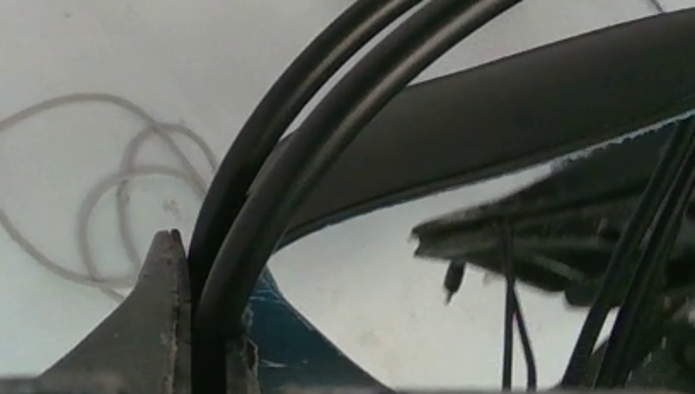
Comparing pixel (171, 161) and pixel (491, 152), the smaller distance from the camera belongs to pixel (491, 152).
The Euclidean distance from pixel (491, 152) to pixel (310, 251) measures 17.8 inches.
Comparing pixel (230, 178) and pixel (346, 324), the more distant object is pixel (346, 324).
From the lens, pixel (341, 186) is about 4.1 inches away.
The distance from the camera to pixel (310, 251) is 21.8 inches.
